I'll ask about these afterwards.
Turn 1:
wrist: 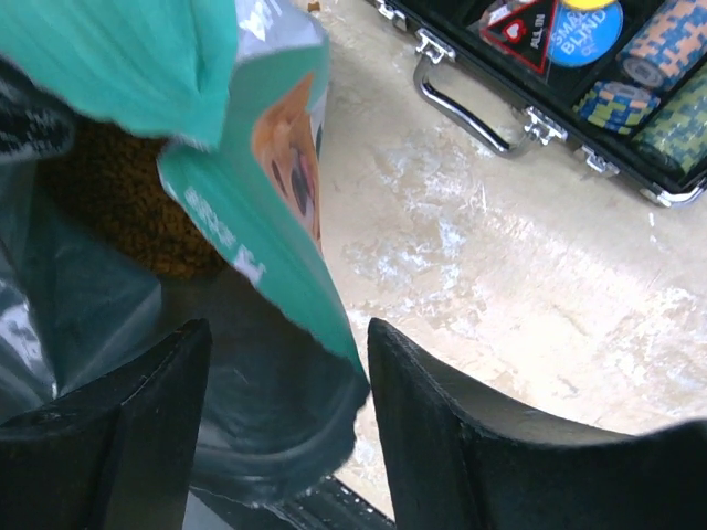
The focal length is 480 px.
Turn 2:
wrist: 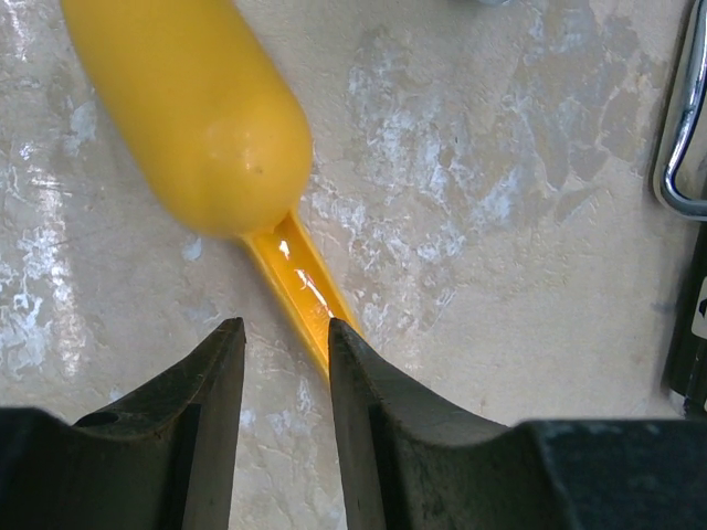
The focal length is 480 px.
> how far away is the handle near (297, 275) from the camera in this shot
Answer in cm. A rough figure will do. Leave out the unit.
19
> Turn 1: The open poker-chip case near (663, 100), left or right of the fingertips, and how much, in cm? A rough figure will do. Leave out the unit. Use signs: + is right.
25
